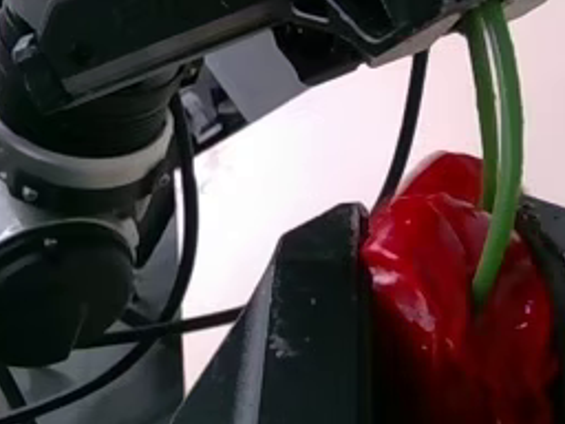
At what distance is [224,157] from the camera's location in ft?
2.20

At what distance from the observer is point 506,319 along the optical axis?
0.239 ft

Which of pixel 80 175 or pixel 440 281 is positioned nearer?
pixel 440 281

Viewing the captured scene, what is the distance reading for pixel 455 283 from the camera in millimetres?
74

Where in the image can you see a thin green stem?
[493,149]

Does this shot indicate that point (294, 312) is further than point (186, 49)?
No

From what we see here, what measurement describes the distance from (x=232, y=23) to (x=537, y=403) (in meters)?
0.08

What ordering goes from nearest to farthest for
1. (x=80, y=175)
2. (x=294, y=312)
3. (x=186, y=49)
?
(x=294, y=312) < (x=186, y=49) < (x=80, y=175)

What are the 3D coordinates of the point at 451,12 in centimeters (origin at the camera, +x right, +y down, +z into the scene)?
(1.6, -1.8, 7.8)

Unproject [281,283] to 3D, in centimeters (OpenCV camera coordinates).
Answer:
(0.0, 0.6, 7.2)

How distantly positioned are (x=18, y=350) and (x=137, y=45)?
0.20 meters

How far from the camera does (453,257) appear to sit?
0.08 metres

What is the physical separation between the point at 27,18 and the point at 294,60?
131 mm

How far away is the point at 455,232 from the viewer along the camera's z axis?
77mm

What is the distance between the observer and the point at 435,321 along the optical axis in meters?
0.07

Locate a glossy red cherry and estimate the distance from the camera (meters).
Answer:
(462,372), 0.070 meters

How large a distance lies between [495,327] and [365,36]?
1.88 inches

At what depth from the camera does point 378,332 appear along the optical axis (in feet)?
0.25

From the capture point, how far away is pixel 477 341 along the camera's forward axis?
0.07 m
